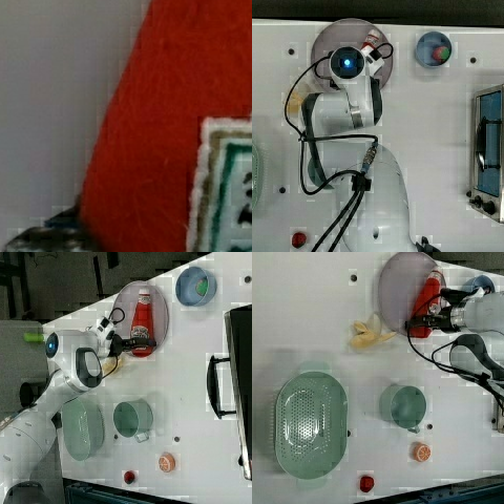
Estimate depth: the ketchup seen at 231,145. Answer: 12.1 cm.
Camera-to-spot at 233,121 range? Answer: 12.2 cm.
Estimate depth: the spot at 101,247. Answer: 12.9 cm.
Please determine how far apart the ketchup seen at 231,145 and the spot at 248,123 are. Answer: 0.7 cm.
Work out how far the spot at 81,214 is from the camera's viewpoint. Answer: 13.6 cm.
